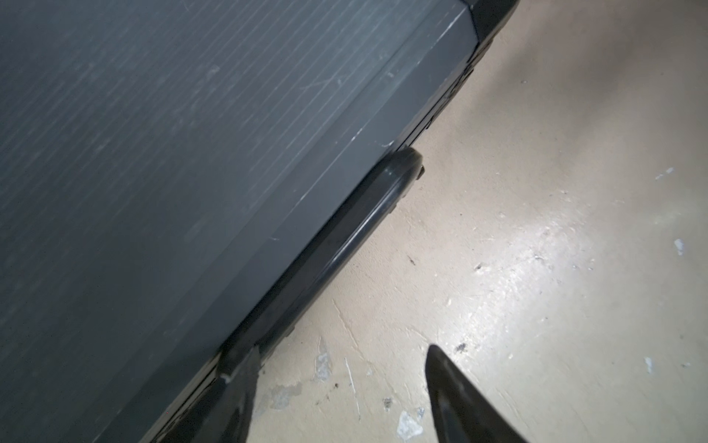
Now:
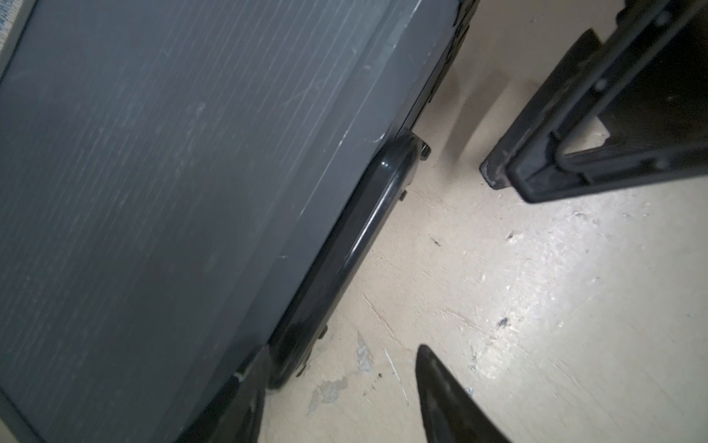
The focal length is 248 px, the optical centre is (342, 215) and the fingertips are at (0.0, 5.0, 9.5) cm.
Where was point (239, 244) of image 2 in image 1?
[228, 218]
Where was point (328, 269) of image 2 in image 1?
[316, 261]
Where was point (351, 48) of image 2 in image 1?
[378, 53]
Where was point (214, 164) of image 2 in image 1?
[216, 130]
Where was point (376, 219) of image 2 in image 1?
[372, 221]
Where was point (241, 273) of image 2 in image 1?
[224, 248]
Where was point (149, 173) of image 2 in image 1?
[140, 123]
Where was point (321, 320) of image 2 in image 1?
[299, 313]
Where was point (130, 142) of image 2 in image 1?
[124, 86]
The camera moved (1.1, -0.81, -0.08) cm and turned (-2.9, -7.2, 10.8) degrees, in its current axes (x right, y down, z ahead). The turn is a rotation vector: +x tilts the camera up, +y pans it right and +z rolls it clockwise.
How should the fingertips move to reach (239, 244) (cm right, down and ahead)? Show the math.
Match in image 1: (228, 218)
Lens distortion: small
Corrected for the turn = (228, 218) rotated by (2.9, 7.2, -10.8) degrees = (265, 223)
Parallax in x = 265 - 239 = 26 px
Pixels from centre = 265 - 342 = -77 px
Depth = (focal length * move right - pixels from centre * move ahead) / parallax = (248 * 1.1 - (-77) * (-0.08)) / 26 = (272.8 - 6.16) / 26 = 266.64 / 26 = 10.3 cm
Right of the camera = (x - centre x) * depth / focal length = (239 - 342) * 10.3 / 248 = -4.3 cm
Down from the camera = (y - centre y) * depth / focal length = (244 - 215) * 10.3 / 248 = 1.2 cm
Offset = (right, down, depth) - fingertips = (-4.3, 1.2, 10.3) - (0.0, 5.0, 9.5) = (-4.3, -3.8, 0.8) cm
Between the fingers? no
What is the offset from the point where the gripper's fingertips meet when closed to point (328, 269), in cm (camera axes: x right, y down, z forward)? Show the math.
Match in image 1: (316, 261)
Lens distortion: small
Corrected for the turn = (316, 261) rotated by (2.9, 7.2, -10.8) degrees = (355, 249)
Parallax in x = 355 - 328 = 27 px
Pixels from centre = 355 - 342 = 13 px
Depth = (focal length * move right - pixels from centre * move ahead) / parallax = (248 * 1.1 - 13 * (-0.08)) / 27 = (272.8 - (-1.04)) / 27 = 273.84 / 27 = 10.1 cm
Right of the camera = (x - centre x) * depth / focal length = (328 - 342) * 10.1 / 248 = -0.6 cm
Down from the camera = (y - centre y) * depth / focal length = (269 - 215) * 10.1 / 248 = 2.2 cm
Offset = (right, down, depth) - fingertips = (-0.6, 2.2, 10.1) - (0.0, 5.0, 9.5) = (-0.6, -2.8, 0.6) cm
Between the fingers? no
